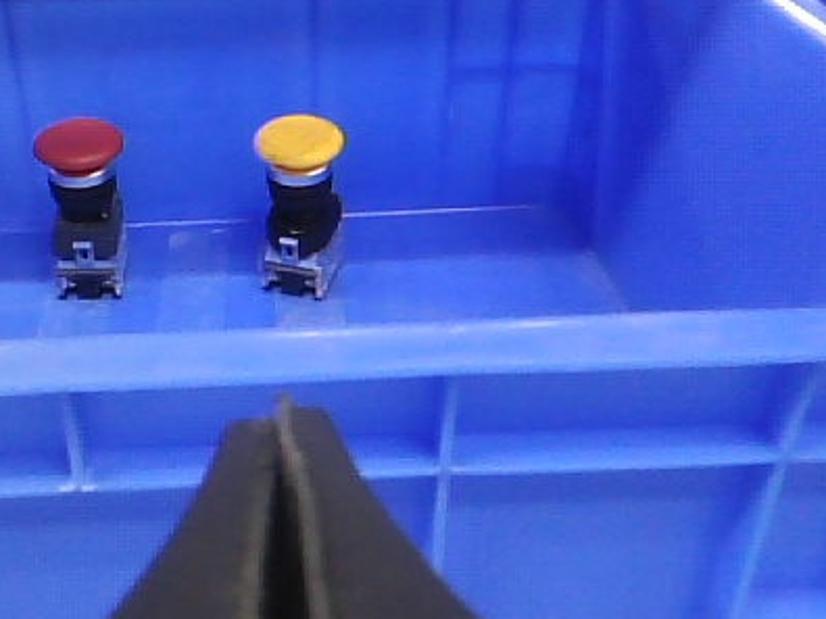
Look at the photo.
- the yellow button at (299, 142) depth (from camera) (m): 0.421
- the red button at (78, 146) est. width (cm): 3.6
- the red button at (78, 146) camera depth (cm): 42.5
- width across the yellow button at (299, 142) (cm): 3.6
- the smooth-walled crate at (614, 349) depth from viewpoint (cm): 16.6
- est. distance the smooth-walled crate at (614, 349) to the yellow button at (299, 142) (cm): 26.4
